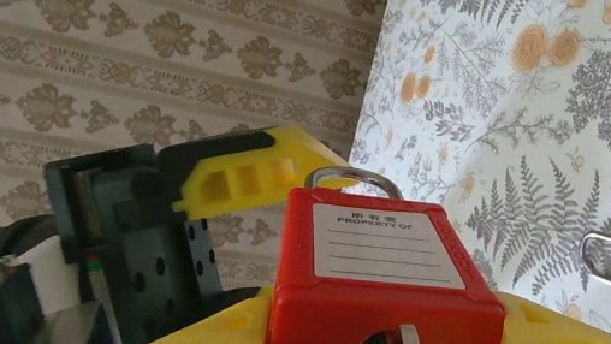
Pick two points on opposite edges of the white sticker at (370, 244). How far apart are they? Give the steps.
Actual size ~ 2.6 cm
Edges: (314, 239), (447, 252)
Size in the image = sqrt((447 - 314)**2 + (252 - 239)**2) = 134 px
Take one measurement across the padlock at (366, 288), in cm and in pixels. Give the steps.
Actual size ~ 3.7 cm
Edges: (277, 277), (502, 305)
Size in the image = sqrt((502 - 277)**2 + (305 - 277)**2) = 227 px
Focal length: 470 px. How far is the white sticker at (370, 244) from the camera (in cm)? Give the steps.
Depth = focal length * actual size / size in the image = 470 * 2.6 / 134 = 9.1 cm
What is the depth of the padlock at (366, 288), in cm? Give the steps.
Depth = focal length * actual size / size in the image = 470 * 3.7 / 227 = 7.7 cm
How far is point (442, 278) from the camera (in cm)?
8.2
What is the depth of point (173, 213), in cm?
15.7
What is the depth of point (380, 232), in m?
0.095
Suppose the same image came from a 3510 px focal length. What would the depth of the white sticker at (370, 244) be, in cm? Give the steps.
Depth = focal length * actual size / size in the image = 3510 * 2.6 / 134 = 68.1 cm
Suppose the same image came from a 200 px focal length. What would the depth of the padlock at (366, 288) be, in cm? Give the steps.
Depth = focal length * actual size / size in the image = 200 * 3.7 / 227 = 3.3 cm
